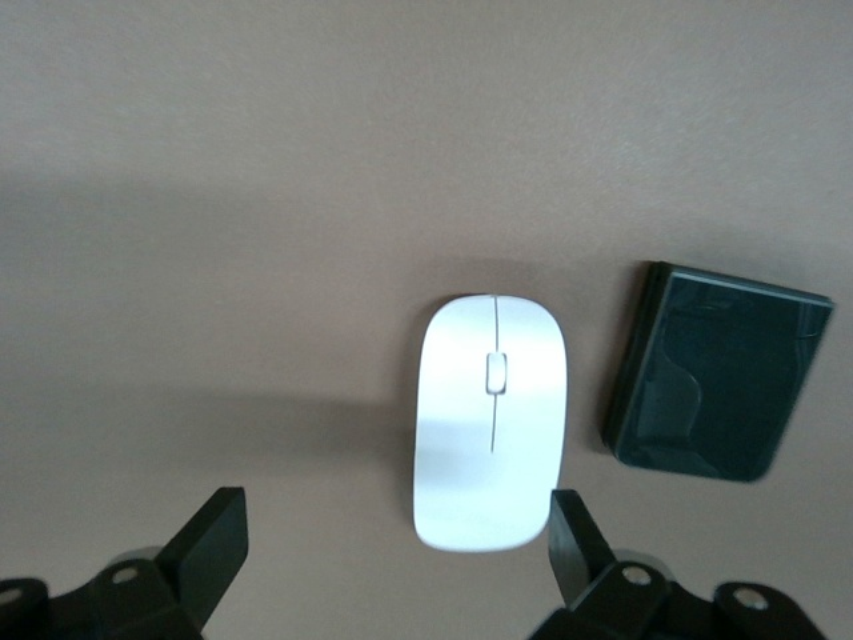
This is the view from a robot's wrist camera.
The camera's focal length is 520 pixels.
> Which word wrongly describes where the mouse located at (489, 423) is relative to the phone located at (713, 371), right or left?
Right
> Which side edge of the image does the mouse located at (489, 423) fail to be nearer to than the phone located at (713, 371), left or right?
Right
